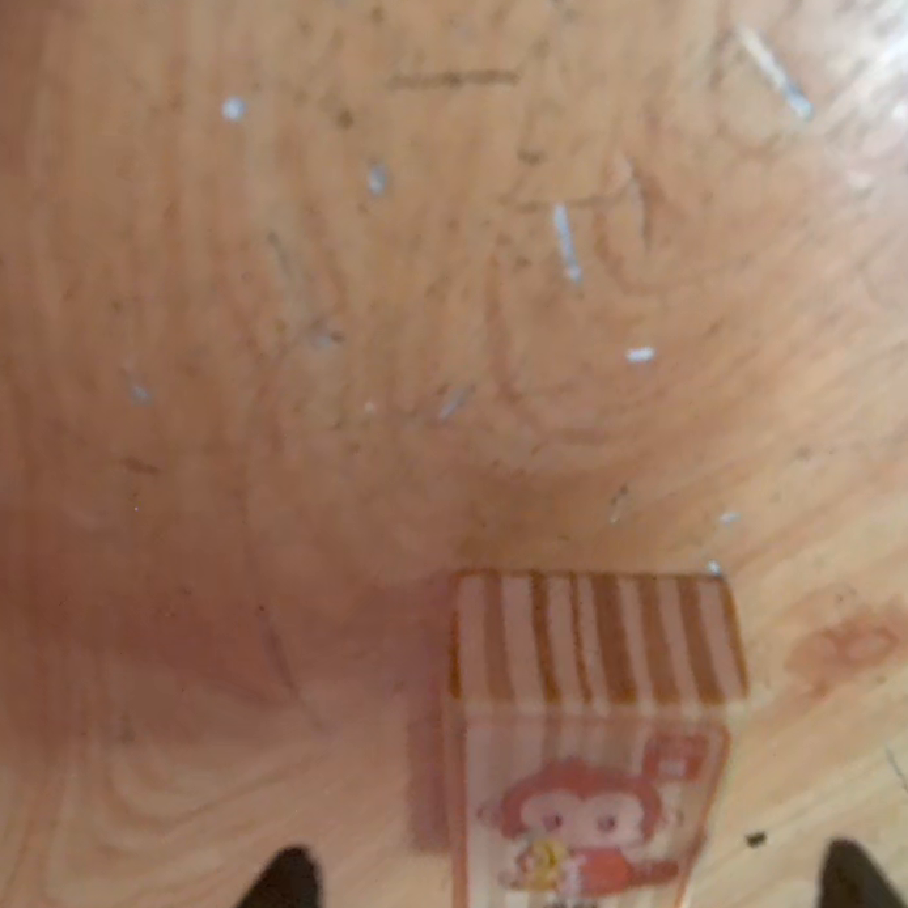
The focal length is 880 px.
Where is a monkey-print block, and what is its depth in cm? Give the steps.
Location: (599, 692)
Opposite edges: (447, 769), (722, 774)
Apparent size = √((722 - 447)² + (774 - 769)²) = 275 px
True size ≈ 2.7 cm
Distance from the camera = focal length · true size / apparent size = 880 · 2.7 / 275 = 8.6 cm
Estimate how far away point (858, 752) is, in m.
0.112
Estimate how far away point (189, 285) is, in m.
0.071
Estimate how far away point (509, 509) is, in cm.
8.6
